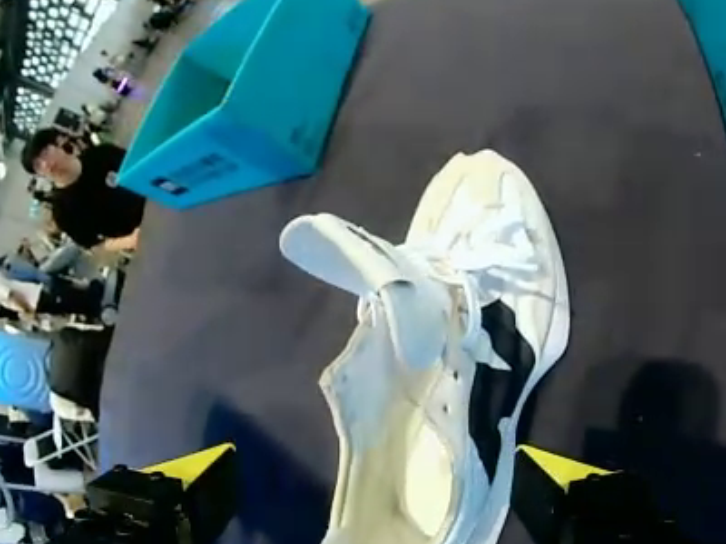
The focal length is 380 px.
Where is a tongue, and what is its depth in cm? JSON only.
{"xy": [362, 265], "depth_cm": 12.1}
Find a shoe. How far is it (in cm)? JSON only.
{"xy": [463, 310], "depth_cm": 17.1}
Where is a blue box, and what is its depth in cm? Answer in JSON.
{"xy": [240, 113], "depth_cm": 31.1}
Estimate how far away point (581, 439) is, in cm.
20.8
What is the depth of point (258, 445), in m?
0.367
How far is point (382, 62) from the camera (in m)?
0.394
